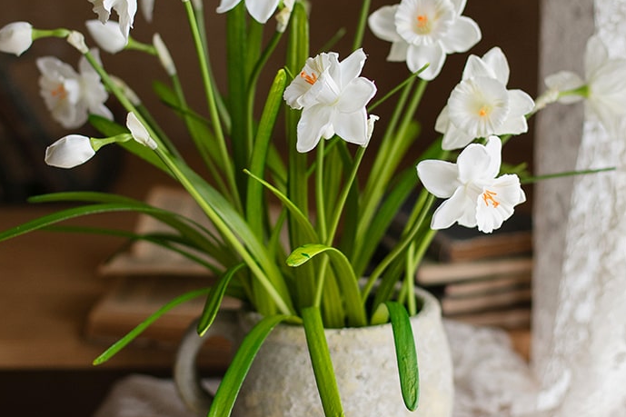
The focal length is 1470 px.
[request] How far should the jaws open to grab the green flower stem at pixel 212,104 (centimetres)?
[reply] About 0.6 cm.
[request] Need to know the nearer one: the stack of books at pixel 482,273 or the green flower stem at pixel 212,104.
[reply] The green flower stem.
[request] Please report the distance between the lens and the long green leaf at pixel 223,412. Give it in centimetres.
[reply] About 84.6 cm.
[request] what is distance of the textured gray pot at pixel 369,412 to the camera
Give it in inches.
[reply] About 35.3 in.
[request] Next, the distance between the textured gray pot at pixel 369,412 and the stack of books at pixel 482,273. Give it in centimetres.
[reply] About 37.7 cm.
